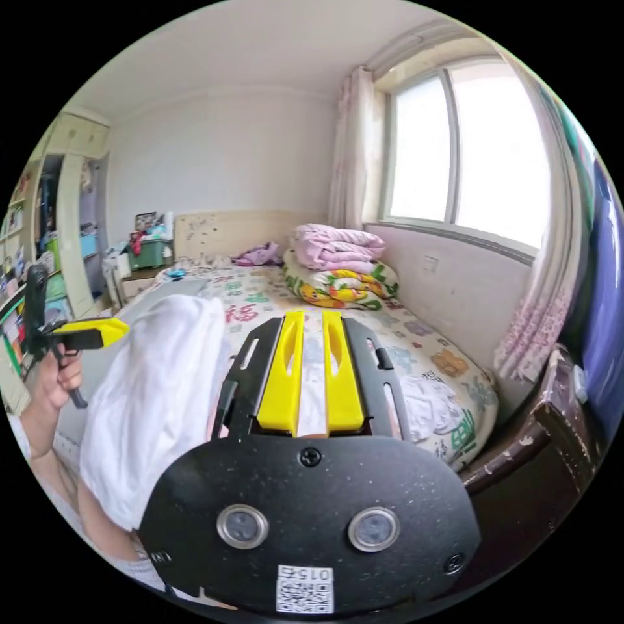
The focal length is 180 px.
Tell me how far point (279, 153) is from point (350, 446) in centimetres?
278.0

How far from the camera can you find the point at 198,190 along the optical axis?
169.8cm

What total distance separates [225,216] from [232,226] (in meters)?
0.155

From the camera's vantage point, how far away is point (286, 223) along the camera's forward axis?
2.227 meters

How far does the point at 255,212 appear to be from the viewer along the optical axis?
2.055m

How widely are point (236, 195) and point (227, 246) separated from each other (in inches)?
26.09

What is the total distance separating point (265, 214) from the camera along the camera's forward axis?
210.4 cm

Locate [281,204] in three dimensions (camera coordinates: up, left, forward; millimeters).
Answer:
(1437, 395, 2108)

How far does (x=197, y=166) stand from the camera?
5.098 ft

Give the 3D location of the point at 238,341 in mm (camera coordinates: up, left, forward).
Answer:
(-124, 346, 808)

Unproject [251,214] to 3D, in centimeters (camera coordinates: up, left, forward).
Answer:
(127.2, 77.5, 204.7)

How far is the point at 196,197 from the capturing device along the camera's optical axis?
1733 mm

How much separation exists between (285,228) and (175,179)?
5.388ft

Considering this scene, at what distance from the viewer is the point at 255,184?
190.0 centimetres

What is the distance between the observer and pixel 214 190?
5.793 feet

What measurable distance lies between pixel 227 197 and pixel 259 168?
0.546 m

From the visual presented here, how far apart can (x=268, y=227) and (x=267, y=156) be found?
3.157 ft

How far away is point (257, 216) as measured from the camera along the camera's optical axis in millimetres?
2081

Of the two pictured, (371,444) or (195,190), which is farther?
(195,190)
